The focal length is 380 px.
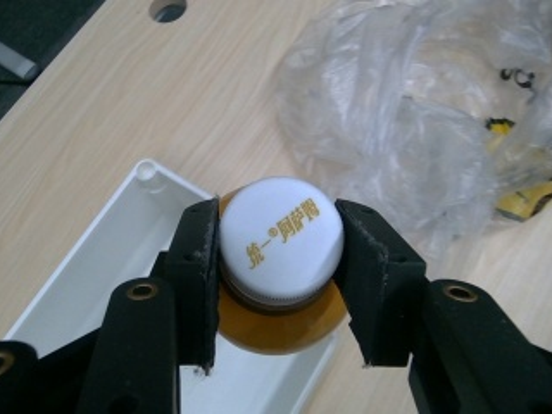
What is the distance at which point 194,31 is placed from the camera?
17.60 inches

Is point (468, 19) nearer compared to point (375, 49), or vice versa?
point (375, 49)

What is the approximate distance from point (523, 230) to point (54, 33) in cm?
153.3

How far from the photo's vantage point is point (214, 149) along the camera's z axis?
395 millimetres

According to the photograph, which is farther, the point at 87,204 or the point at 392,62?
the point at 87,204

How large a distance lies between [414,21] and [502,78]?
0.414 ft

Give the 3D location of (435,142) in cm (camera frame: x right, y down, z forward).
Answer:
(13.0, -5.3, 31.9)

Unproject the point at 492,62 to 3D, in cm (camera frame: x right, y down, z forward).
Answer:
(22.7, -15.2, 41.2)

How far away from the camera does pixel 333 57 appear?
0.330 m

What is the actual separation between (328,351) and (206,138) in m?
0.242

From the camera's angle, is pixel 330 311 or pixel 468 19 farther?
pixel 468 19

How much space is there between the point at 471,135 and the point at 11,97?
4.679 ft

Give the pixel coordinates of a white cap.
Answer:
[282, 233]

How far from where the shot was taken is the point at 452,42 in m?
0.416

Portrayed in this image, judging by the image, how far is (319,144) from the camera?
367 millimetres

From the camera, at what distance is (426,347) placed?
71 mm

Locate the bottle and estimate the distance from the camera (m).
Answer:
[278, 325], 0.098 m

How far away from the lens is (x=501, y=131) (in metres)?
0.376

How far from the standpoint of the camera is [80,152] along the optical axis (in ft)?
1.313
